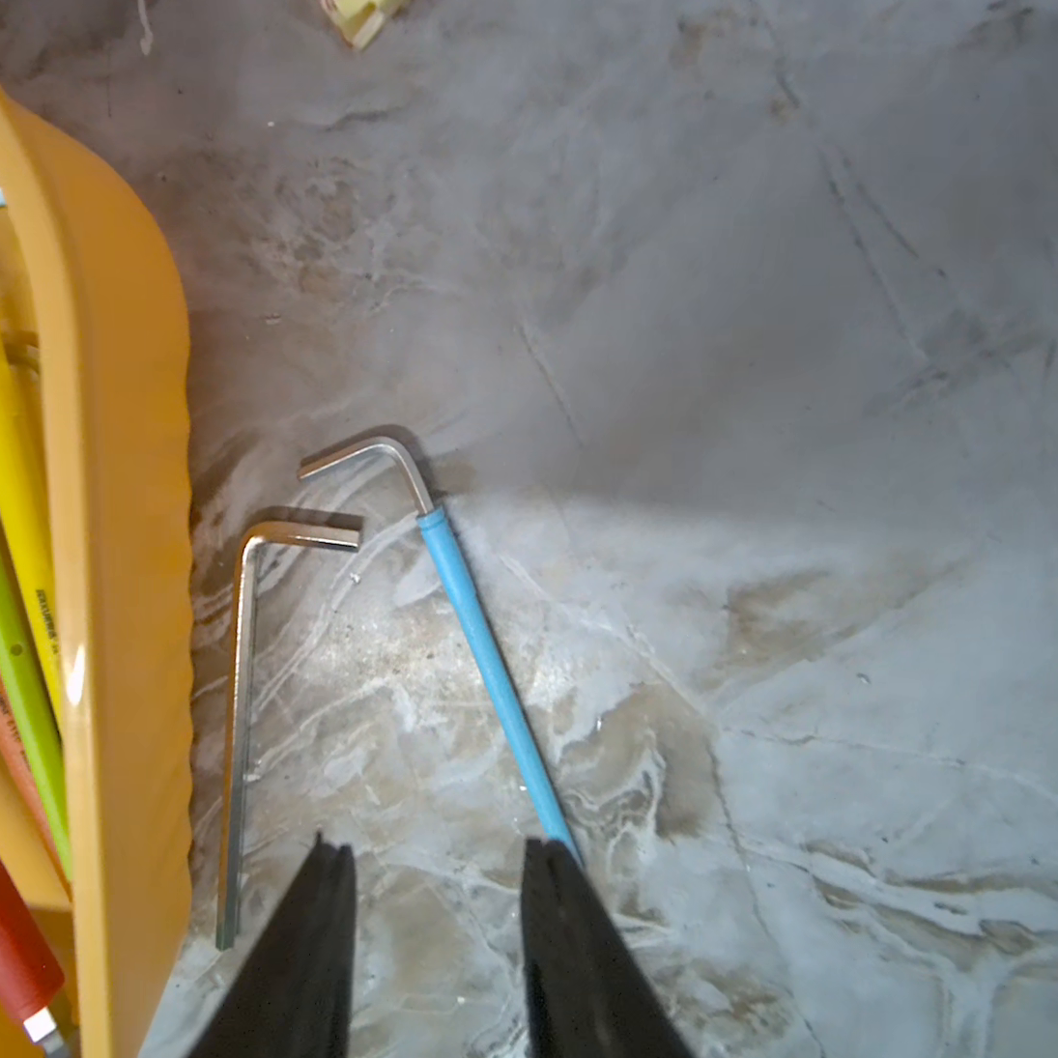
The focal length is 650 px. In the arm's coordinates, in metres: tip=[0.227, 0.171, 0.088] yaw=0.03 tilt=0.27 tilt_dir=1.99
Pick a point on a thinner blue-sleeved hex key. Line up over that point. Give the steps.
Thinner blue-sleeved hex key: at (492, 671)
Spot straight below the gripper: (477, 651)
Gap right in the image ~ 0.004 m
Gap up in the image ~ -0.005 m
Image right, in the arm's axes = (cos(yaw), sin(yaw)) = (cos(0.03), sin(0.03)) = (1.000, 0.030)
Image up, in the arm's axes = (-sin(yaw), cos(yaw)) = (-0.030, 1.000)
Move = gap right * image right + gap up * image up = 0.004 * (1.000, 0.030) + (-0.005) * (-0.030, 1.000) = (0.004, -0.005) m
Goal = tip + move = (0.227, 0.171) + (0.004, -0.005) = (0.231, 0.166) m
Length of the move = sqrt(0.004**2 + (-0.005)**2) = 0.006 m
Lined up already (within 0.02 m)? 0.006 < 0.02, so yes
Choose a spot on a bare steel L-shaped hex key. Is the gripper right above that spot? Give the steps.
Bare steel L-shaped hex key: at (241, 713)
Spot straight below the gripper: (477, 651)
Gap right in the image ~ -0.065 m
Gap up in the image ~ -0.021 m
Image right, in the arm's axes = (cos(yaw), sin(yaw)) = (cos(0.03), sin(0.03)) = (1.000, 0.030)
Image up, in the arm's axes = (-sin(yaw), cos(yaw)) = (-0.030, 1.000)
Move = gap right * image right + gap up * image up = -0.065 * (1.000, 0.030) + (-0.021) * (-0.030, 1.000) = (-0.064, -0.023) m
Goal = tip + move = (0.227, 0.171) + (-0.064, -0.023) = (0.163, 0.148) m
Length of the move = sqrt((-0.064)**2 + (-0.023)**2) = 0.068 m
Lined up (within 0.02 m)? 0.068 >= 0.02, so no
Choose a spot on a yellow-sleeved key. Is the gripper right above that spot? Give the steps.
Yellow-sleeved key: at (9, 451)
Spot straight below the gripper: (477, 651)
Gap right in the image ~ -0.112 m
Gap up in the image ~ 0.048 m
Image right, in the arm's axes = (cos(yaw), sin(yaw)) = (cos(0.03), sin(0.03)) = (1.000, 0.030)
Image up, in the arm's axes = (-sin(yaw), cos(yaw)) = (-0.030, 1.000)
Move = gap right * image right + gap up * image up = -0.112 * (1.000, 0.030) + 0.048 * (-0.030, 1.000) = (-0.113, 0.045) m
Goal = tip + move = (0.227, 0.171) + (-0.113, 0.045) = (0.114, 0.216) m
Length of the move = sqrt((-0.113)**2 + 0.045**2) = 0.122 m
Lined up (within 0.02 m)? 0.122 >= 0.02, so no
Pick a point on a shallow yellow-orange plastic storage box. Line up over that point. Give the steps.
Shallow yellow-orange plastic storage box: at (129, 550)
Spot straight below the gripper: (477, 651)
Gap right in the image ~ -0.062 m
Gap up in the image ~ 0.037 m
Image right, in the arm's axes = (cos(yaw), sin(yaw)) = (cos(0.03), sin(0.03)) = (1.000, 0.030)
Image up, in the arm's axes = (-sin(yaw), cos(yaw)) = (-0.030, 1.000)
Move = gap right * image right + gap up * image up = -0.062 * (1.000, 0.030) + 0.037 * (-0.030, 1.000) = (-0.063, 0.035) m
Goal = tip + move = (0.227, 0.171) + (-0.063, 0.035) = (0.164, 0.206) m
Length of the move = sqrt((-0.063)**2 + 0.035**2) = 0.072 m
Lined up already (within 0.02 m)? 0.072 >= 0.02, so no
